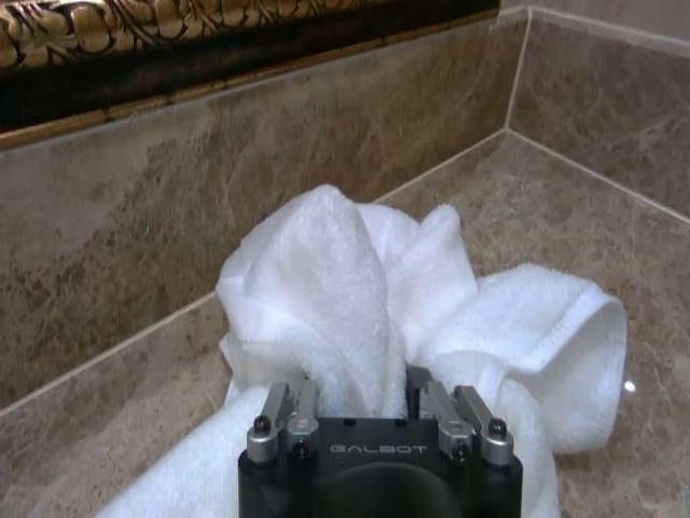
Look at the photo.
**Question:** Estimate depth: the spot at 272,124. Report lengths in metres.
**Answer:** 0.254m.

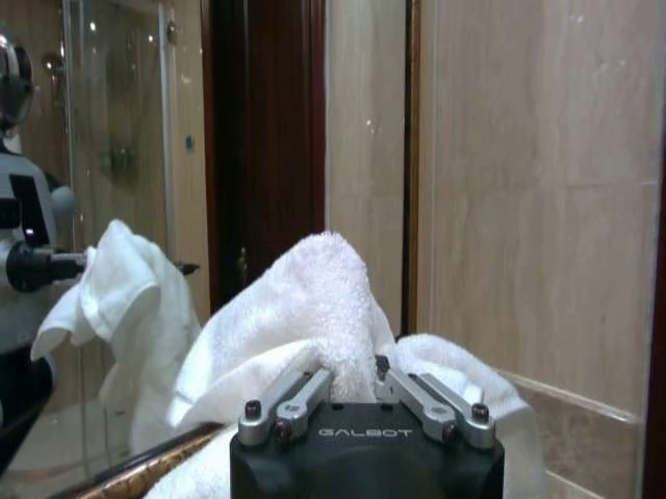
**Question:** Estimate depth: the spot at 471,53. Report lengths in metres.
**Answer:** 0.713m.

